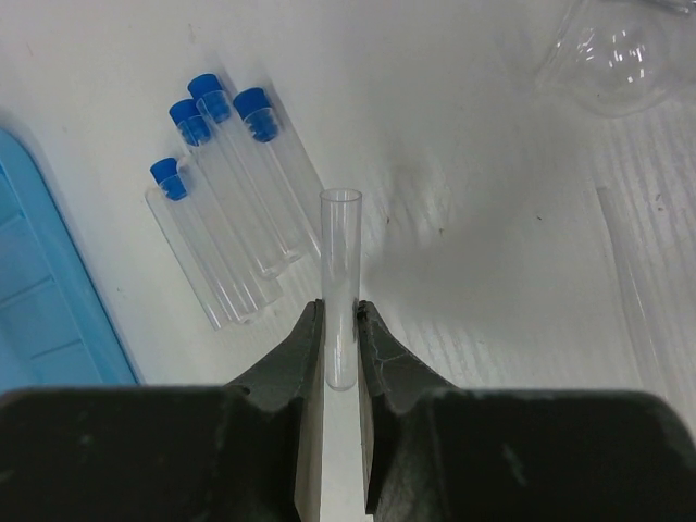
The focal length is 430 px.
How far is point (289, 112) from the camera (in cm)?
16.8
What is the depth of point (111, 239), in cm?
22.8
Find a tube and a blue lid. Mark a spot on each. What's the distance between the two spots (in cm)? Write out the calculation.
Tube: at (342, 203), depth: about 16.1 cm
Blue lid: at (250, 100), depth: about 16.3 cm
Offset across the image: about 5.4 cm
Depth offset = 16.3 - 16.1 = 0.2 cm
Total distance = sqrt(offset across the image^2 + depth offset^2) = sqrt(5.4^2 + 0.2^2) = 5.4 cm
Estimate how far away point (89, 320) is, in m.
0.238
